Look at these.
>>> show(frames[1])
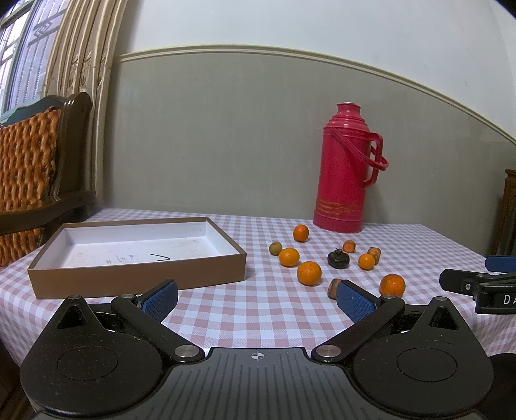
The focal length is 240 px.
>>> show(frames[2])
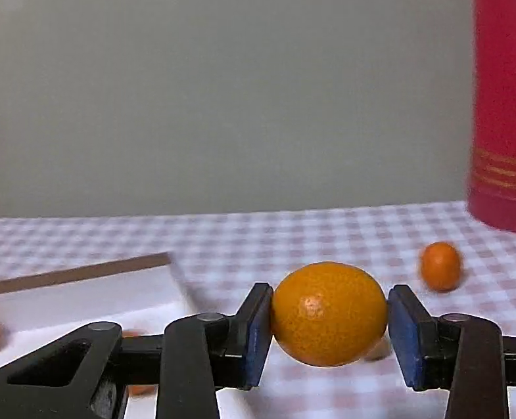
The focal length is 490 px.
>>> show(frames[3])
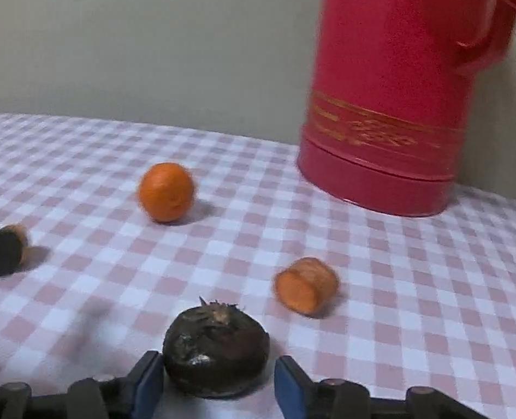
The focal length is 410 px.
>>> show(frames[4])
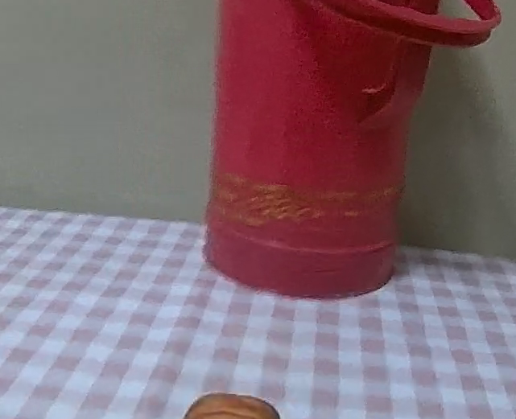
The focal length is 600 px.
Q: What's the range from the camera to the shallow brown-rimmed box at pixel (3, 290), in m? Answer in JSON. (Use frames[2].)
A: {"value_m": 0.339}
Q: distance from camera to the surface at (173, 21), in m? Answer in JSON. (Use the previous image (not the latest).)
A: {"value_m": 0.428}
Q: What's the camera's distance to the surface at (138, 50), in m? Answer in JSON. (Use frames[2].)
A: {"value_m": 0.564}
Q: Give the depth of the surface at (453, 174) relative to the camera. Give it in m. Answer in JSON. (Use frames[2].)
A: {"value_m": 0.576}
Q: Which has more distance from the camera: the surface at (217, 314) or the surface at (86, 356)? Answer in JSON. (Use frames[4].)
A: {"value": "surface at (217, 314)"}
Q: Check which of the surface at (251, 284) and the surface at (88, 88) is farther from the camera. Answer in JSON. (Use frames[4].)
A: {"value": "surface at (88, 88)"}
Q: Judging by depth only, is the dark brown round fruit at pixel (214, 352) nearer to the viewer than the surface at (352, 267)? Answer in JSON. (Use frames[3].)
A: {"value": true}
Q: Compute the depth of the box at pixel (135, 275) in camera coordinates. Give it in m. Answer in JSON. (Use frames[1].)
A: {"value_m": 0.275}
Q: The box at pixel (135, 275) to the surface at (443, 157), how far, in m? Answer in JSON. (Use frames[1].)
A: {"value_m": 1.077}
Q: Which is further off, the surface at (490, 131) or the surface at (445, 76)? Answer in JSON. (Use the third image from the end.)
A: {"value": "surface at (445, 76)"}
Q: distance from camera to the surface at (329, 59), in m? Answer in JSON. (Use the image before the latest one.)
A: {"value_m": 0.313}
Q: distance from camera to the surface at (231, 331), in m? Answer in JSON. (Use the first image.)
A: {"value_m": 0.242}
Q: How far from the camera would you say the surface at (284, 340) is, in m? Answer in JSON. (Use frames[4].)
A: {"value_m": 0.360}
